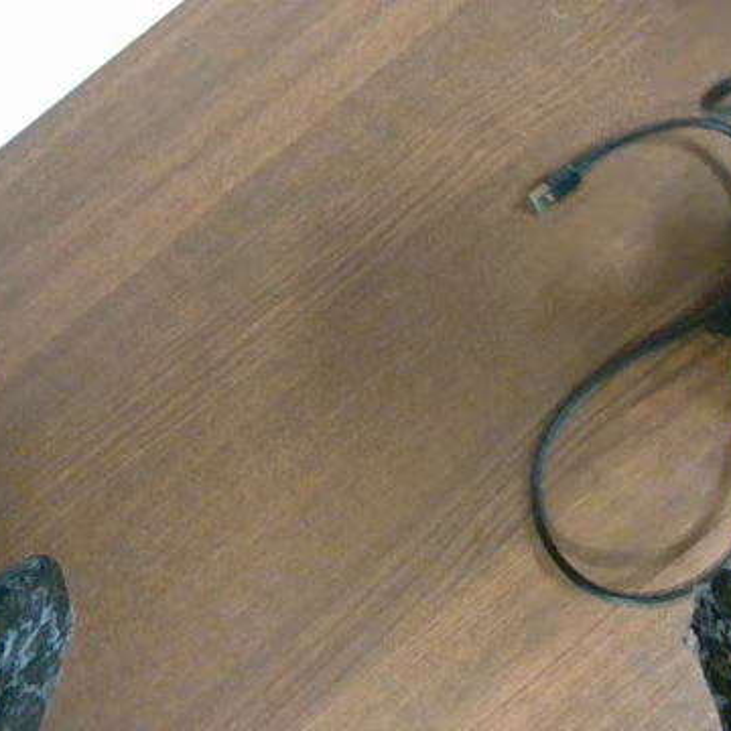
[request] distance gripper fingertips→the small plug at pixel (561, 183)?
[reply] About 34.9 centimetres.
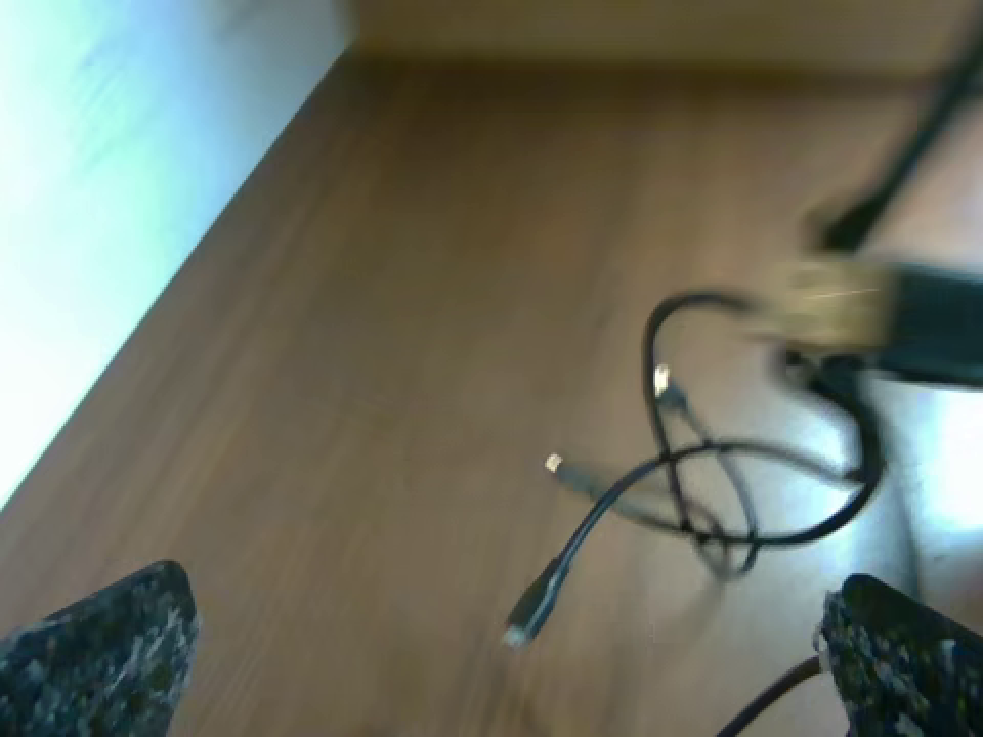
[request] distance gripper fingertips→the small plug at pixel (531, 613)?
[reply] About 34.0 centimetres.
